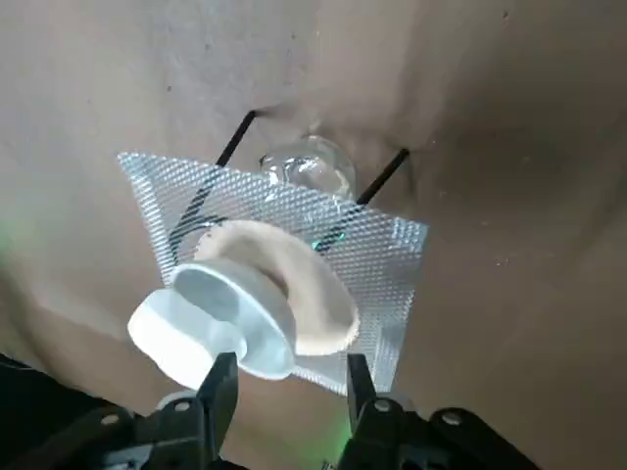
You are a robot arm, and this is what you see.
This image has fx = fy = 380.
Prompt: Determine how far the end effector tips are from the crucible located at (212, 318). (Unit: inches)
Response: 1.6 inches

